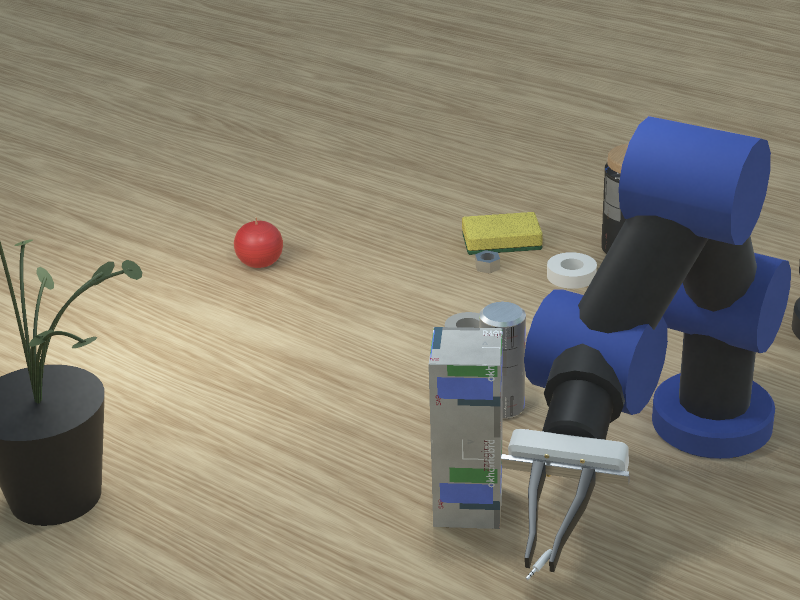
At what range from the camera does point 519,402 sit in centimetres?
164.4

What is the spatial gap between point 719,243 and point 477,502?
0.363m

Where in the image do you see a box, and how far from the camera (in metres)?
(466,426), 1.417 metres

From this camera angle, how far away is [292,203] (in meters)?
2.160

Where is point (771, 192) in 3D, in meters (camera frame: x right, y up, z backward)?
(0.564, 0.163, -2.136)

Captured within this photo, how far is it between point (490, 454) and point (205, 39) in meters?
1.603

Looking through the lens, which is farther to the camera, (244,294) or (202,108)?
(202,108)

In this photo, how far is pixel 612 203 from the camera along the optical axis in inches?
75.90

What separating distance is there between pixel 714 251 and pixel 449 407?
30.5 centimetres

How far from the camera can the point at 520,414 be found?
1.659 metres

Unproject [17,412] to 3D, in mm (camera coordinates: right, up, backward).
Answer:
(-400, -118, -1473)

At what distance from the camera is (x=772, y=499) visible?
150.8cm

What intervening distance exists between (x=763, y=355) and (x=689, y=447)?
9.41 inches

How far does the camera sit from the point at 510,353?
1.601 m

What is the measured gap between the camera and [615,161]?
6.243ft

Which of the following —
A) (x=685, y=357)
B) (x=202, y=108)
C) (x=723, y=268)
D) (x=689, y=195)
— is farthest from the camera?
(x=202, y=108)

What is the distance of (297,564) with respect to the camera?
144.4cm

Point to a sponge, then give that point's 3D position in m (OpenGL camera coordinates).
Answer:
[502,233], at (0.145, 0.094, -1.994)

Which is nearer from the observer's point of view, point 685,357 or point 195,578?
point 195,578
